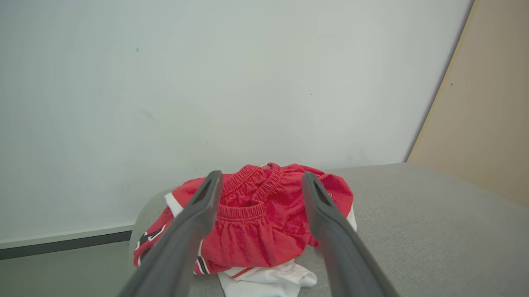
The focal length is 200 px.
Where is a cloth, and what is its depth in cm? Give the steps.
Pixel: (265, 281)
Endpoints: (222, 287), (315, 275)
Size in the image = sqrt((315 - 222)^2 + (287 - 275)^2) = 94 px
Real size ≈ 10.7 cm
Distance = focal length * real size / size in the image = 200 * 10.7 / 94 = 22.8 cm
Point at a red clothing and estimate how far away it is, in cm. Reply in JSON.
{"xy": [259, 236], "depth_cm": 21.4}
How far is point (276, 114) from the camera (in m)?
0.696
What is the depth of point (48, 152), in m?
0.481
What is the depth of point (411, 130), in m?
1.066
